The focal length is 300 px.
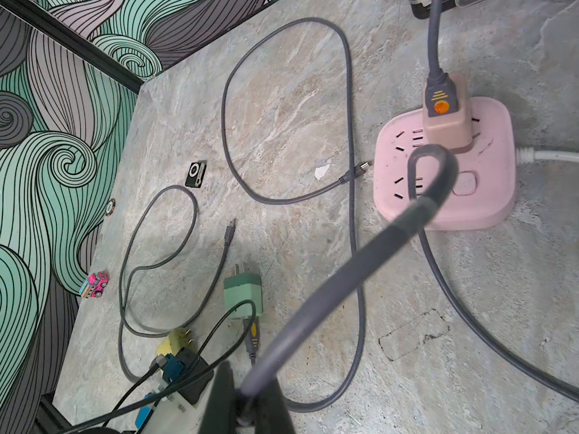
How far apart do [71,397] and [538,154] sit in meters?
0.732

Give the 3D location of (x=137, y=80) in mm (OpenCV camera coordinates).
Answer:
(-412, -344, 749)

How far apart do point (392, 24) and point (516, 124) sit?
0.589 ft

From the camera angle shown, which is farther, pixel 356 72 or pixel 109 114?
pixel 109 114

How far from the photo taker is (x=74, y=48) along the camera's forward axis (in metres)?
0.619

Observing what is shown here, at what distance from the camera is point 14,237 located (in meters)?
0.537

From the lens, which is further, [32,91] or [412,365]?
[32,91]

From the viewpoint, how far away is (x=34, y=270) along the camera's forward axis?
56.7 centimetres

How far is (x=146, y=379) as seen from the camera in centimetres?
41.4

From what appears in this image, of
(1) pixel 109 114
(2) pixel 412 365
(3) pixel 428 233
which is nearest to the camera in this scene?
(2) pixel 412 365

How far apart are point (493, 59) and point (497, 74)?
1.7 centimetres

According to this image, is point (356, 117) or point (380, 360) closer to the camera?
point (380, 360)

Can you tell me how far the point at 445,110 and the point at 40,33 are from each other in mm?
803

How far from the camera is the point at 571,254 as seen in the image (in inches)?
9.37

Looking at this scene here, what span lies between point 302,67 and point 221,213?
0.223m

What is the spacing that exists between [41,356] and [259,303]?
581mm

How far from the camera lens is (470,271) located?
0.263m

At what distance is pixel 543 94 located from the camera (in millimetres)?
274

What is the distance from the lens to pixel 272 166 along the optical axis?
40.4 cm

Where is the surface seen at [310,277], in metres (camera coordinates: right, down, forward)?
(0.019, 0.060, 0.330)

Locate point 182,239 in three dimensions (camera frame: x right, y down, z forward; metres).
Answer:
(-0.172, 0.034, 0.463)

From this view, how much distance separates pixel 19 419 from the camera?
546 mm

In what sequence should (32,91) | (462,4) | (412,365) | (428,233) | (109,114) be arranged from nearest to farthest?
(412,365) < (428,233) < (462,4) < (32,91) < (109,114)
